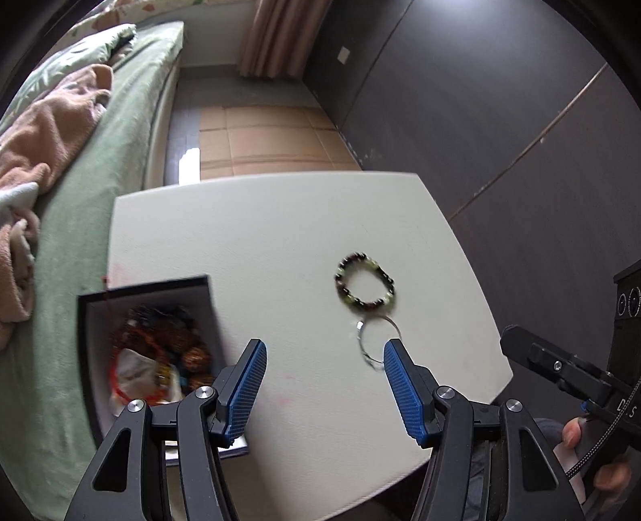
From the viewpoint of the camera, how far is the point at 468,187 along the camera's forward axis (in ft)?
2.01

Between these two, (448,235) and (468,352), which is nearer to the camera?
(468,352)

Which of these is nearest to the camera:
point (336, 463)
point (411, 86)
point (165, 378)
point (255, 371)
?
point (255, 371)

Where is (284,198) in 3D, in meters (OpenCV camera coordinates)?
(-0.040, -0.070, 0.270)

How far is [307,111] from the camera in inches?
46.57

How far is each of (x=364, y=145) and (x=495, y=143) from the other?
0.61 meters

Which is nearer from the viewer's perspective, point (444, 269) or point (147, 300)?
point (147, 300)

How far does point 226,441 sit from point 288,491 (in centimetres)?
14.8

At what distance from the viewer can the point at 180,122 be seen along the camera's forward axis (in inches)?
34.93

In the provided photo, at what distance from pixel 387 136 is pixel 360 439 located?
0.98 m

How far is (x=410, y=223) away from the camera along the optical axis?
31.6cm

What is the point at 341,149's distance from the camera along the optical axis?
1.09 m

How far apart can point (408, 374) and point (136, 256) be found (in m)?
0.23

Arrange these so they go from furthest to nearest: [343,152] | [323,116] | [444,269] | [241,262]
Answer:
[323,116], [343,152], [444,269], [241,262]

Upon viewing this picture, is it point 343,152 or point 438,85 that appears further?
point 343,152

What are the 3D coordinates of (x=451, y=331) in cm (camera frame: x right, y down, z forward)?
(15.5, 8.2, 25.6)

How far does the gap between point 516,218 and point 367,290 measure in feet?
1.77

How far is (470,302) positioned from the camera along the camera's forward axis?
0.29m

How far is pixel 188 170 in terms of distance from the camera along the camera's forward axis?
781 millimetres

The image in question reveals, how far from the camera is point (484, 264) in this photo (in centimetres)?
60.4

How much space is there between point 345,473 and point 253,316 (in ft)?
0.53

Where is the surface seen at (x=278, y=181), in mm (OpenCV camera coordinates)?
(-50, -93, 279)

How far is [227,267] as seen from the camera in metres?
0.21
